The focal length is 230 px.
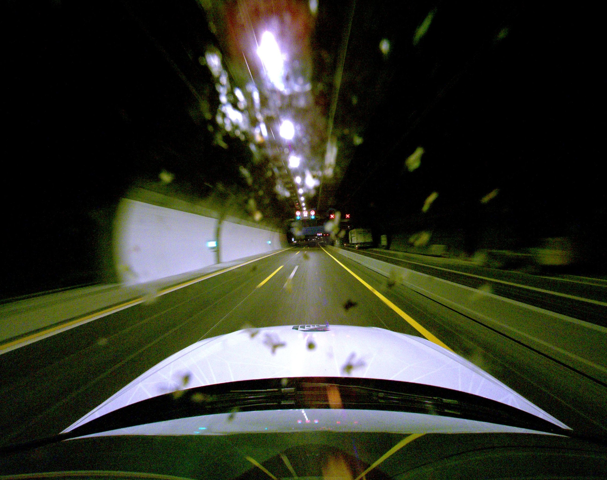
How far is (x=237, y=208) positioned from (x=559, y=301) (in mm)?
17188

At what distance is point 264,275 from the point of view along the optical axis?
32.9ft

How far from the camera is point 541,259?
843cm

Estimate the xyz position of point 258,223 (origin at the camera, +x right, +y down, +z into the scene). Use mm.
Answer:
(-5603, -1655, 26003)

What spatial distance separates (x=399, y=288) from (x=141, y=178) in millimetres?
9386

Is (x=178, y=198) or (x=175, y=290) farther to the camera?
(x=178, y=198)

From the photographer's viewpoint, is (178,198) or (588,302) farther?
(178,198)

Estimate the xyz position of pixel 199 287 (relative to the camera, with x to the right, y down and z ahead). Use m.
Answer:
(-3.63, 1.61, 7.58)

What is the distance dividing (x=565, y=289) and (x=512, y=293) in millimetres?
1871

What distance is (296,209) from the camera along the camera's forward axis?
129 ft

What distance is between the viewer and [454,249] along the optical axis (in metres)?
16.3

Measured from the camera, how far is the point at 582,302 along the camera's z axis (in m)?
5.06

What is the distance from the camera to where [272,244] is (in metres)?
37.2

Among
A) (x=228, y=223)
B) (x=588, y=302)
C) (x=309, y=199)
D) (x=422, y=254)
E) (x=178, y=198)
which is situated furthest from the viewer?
(x=309, y=199)

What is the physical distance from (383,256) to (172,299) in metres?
16.9

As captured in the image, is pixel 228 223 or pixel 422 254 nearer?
pixel 228 223

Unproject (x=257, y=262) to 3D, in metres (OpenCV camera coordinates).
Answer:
(-3.51, 1.67, 15.93)

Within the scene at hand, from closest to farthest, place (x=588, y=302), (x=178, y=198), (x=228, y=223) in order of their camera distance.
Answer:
(x=588, y=302) < (x=178, y=198) < (x=228, y=223)

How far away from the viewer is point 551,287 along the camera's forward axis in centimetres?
667

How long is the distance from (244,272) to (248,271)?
24cm

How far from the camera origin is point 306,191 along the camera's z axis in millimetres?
29557

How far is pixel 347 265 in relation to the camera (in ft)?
43.5

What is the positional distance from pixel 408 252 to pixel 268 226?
1814 cm
